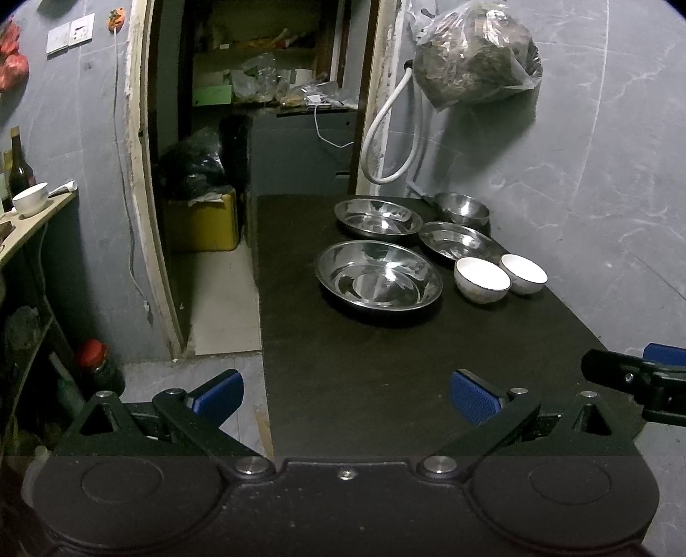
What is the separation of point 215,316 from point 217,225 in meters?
0.640

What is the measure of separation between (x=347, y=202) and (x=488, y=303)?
1.130 feet

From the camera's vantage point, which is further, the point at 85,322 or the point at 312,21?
the point at 312,21

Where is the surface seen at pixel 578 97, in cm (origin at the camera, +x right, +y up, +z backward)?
(40.1, 34.1, -36.1)

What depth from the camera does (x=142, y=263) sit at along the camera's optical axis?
0.935m

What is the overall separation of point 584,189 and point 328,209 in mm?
507

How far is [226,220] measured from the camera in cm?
178.9

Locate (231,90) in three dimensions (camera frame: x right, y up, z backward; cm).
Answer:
(-72.5, 128.3, -161.1)

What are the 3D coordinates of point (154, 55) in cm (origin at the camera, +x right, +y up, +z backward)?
(-60.4, 75.4, -65.1)

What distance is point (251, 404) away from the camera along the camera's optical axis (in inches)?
43.39

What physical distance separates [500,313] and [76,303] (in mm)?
1345

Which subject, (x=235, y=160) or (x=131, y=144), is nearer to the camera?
(x=131, y=144)

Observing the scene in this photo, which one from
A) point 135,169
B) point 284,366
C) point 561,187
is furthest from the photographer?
point 135,169

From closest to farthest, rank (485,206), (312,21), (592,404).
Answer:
(592,404) → (485,206) → (312,21)

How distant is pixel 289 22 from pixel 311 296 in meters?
2.116

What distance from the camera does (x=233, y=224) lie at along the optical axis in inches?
72.60

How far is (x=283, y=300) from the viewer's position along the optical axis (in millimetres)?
394

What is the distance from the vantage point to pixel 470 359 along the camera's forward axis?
1.127ft

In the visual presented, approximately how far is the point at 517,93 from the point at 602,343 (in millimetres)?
495

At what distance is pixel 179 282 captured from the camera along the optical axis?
163.2cm

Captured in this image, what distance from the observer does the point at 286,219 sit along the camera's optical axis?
59.7 centimetres

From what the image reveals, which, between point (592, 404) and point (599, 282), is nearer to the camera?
point (592, 404)

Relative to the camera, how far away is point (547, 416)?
8.0 centimetres
